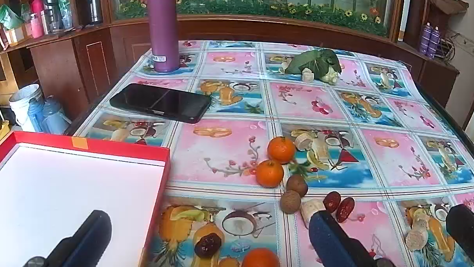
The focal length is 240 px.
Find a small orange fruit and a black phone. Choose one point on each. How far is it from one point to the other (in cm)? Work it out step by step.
Small orange fruit: at (270, 174), depth ≈ 25.3 cm
Black phone: at (174, 105), depth ≈ 38.5 cm
Difference across the image ≈ 15.5 cm
Depth difference = 38.5 − 25.3 = 13.2 cm
Total distance = √(difference across the image² + depth difference²) = √(15.5² + 13.2²) = 20.4 cm
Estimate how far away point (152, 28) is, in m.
0.472
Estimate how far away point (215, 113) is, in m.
0.384
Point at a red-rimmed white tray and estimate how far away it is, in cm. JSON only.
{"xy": [39, 184], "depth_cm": 24.4}
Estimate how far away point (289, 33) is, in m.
1.175
